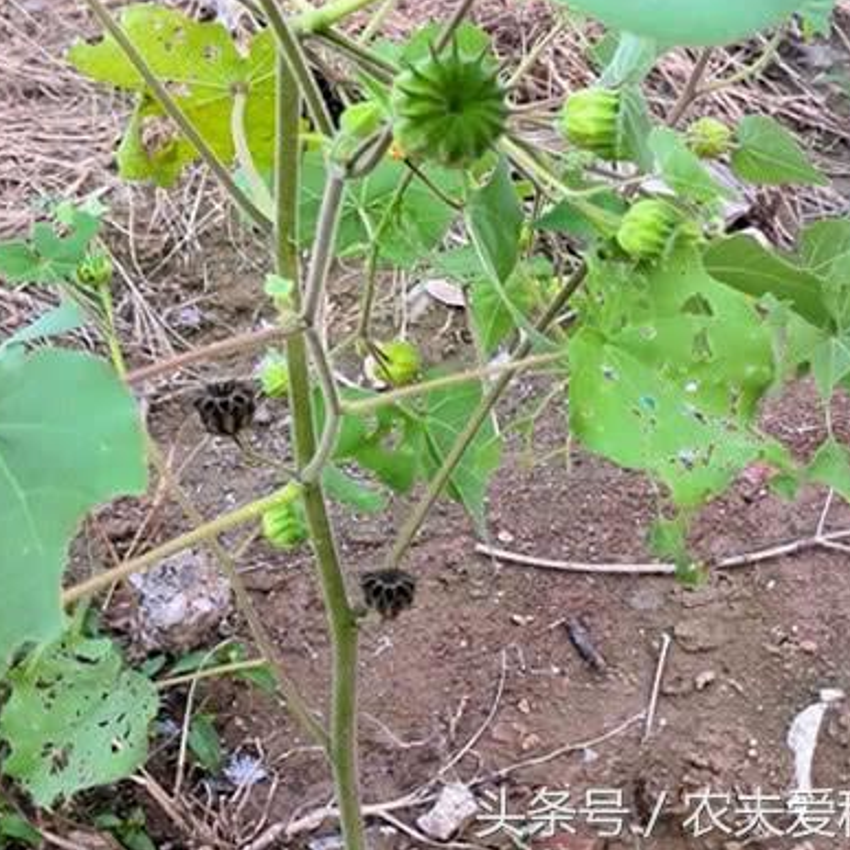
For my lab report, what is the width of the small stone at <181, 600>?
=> I'd estimate 3.0 cm.
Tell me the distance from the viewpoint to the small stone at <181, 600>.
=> 63.7 cm, roughly.
